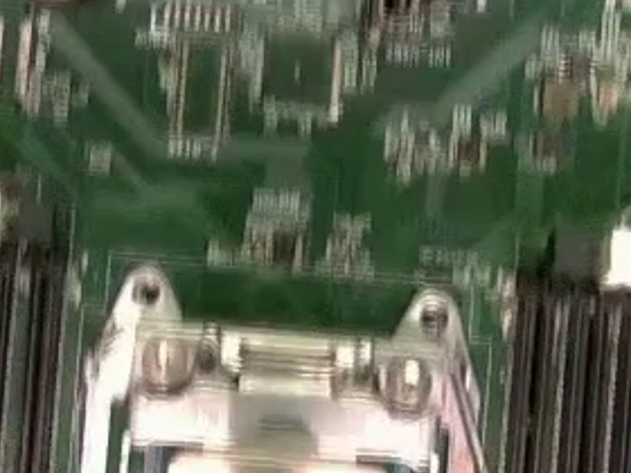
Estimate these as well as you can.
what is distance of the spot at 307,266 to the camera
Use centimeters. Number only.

17.6

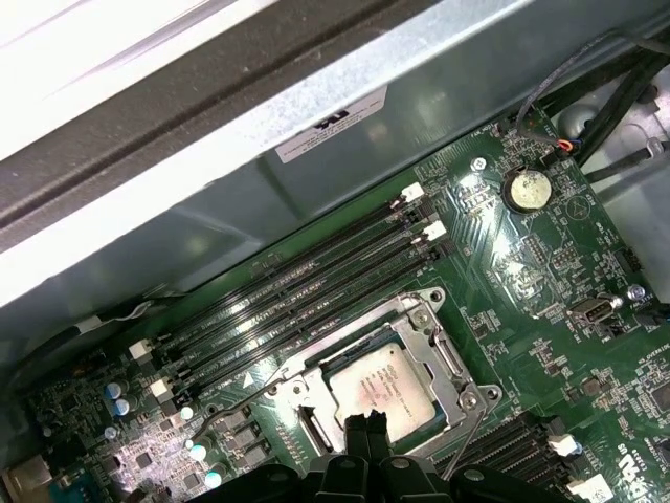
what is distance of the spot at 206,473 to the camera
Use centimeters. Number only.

20.3

